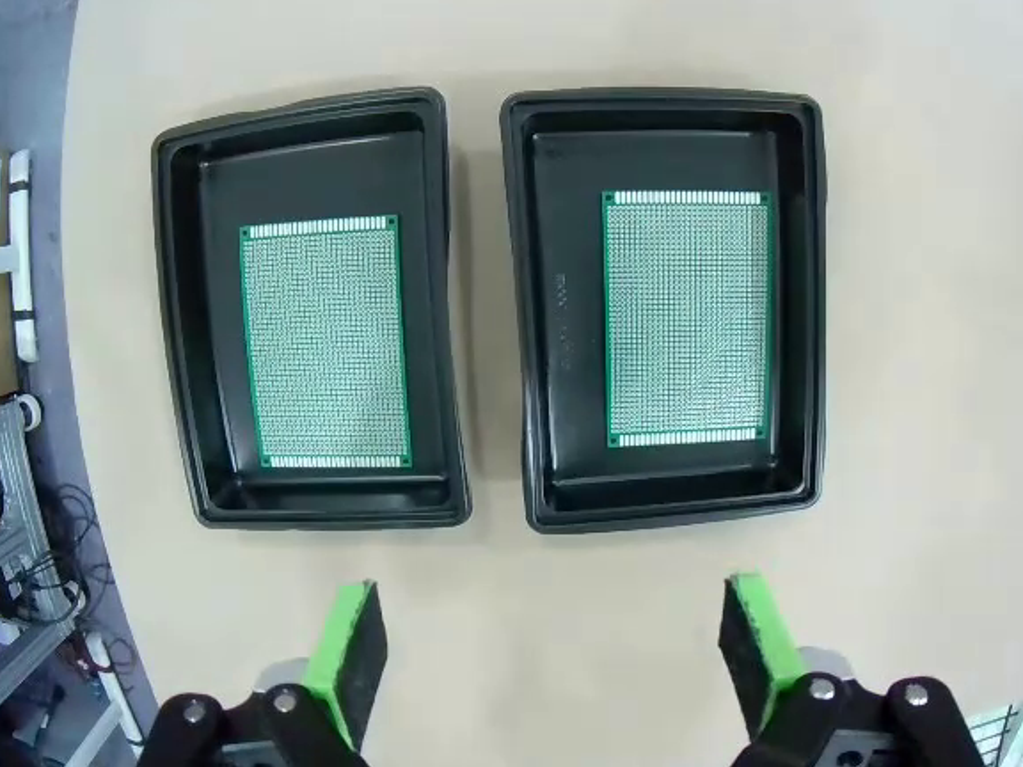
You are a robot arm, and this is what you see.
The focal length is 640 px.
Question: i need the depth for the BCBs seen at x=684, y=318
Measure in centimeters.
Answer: 29.4 centimeters.

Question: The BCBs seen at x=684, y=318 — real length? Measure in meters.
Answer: 0.120 meters.

